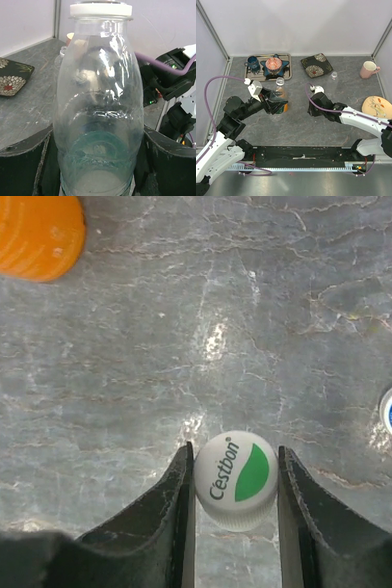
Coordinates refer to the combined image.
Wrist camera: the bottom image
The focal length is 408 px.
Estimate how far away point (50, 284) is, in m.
0.251
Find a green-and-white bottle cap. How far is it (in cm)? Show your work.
Pixel: (236, 479)
Opposite edges: (236, 430), (236, 531)
Size in pixels = 531 − 430 = 101 px
Actual size ≈ 3.5 cm
Distance from the camera = focal length × actual size ÷ size in pixels = 408 × 3.5 ÷ 101 = 14.1 cm
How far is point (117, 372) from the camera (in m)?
0.248
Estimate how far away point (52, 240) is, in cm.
21.5
